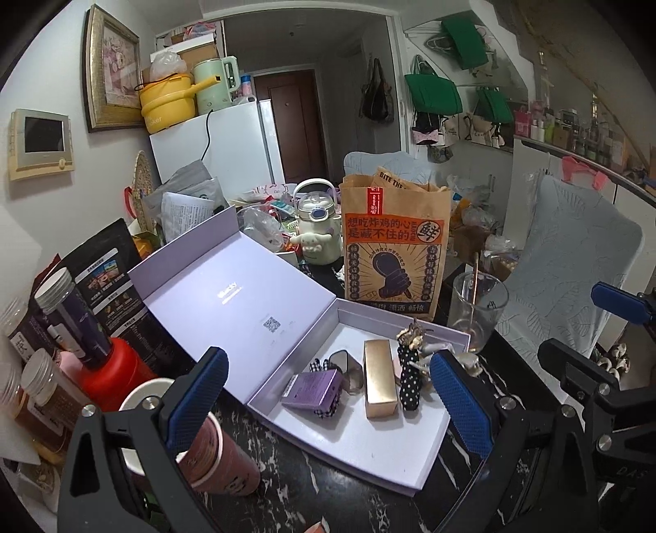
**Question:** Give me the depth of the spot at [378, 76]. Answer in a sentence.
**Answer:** The spot at [378, 76] is at a depth of 164.3cm.

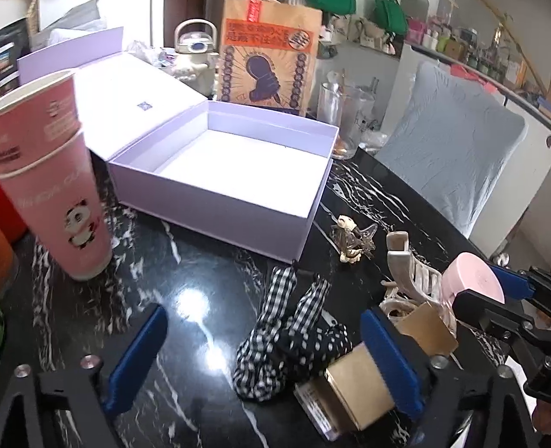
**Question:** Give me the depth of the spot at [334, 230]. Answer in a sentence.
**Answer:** The spot at [334, 230] is at a depth of 28.5cm.

